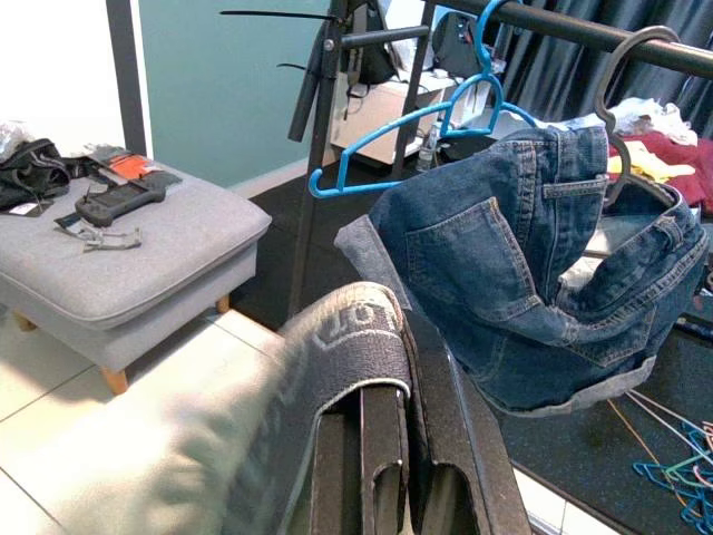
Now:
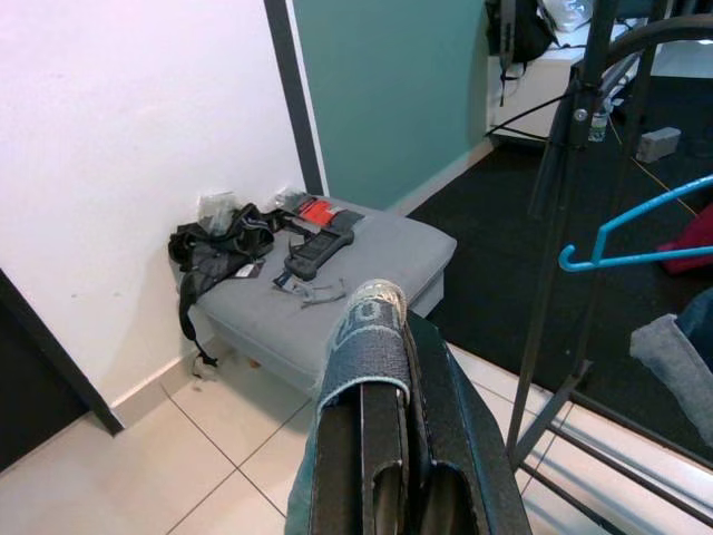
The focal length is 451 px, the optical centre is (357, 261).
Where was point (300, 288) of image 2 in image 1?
[88, 232]
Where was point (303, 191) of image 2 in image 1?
[121, 146]
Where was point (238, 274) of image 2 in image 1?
[14, 211]
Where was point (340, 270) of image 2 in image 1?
[140, 222]
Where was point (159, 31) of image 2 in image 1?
out of view
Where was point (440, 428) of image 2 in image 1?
on the gripper
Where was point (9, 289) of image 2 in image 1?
out of view
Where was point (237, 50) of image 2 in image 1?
out of view
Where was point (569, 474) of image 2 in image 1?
hidden
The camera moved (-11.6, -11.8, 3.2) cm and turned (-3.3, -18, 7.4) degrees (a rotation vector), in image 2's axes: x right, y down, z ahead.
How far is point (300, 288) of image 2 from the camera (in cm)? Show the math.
Match in image 1: (88, 232)
Lens distortion: small
With the camera's turn undone = (88, 232) rotated by (3.3, 18, -7.4) degrees = (251, 233)
Shift in y = 233 - 288 = -55 px
Pixels from centre = 233 - 261 = -28 px
Depth = (focal length * move down - pixels from centre * move ahead) / shift = (451 * (-11.8) - (-28) * 3.2) / (-55) = (-5321.8 - (-89.6)) / (-55) = -5232.2 / (-55) = 95.1 cm
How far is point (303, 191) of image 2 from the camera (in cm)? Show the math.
Match in image 1: (121, 146)
Lens distortion: small
With the camera's turn undone = (121, 146) rotated by (3.3, 18, -7.4) degrees = (266, 152)
Shift in y = 152 - 191 = -39 px
Pixels from centre = 152 - 261 = -109 px
Depth = (focal length * move down - pixels from centre * move ahead) / shift = (451 * (-11.8) - (-109) * 3.2) / (-39) = (-5321.8 - (-348.8)) / (-39) = -4973 / (-39) = 127.5 cm
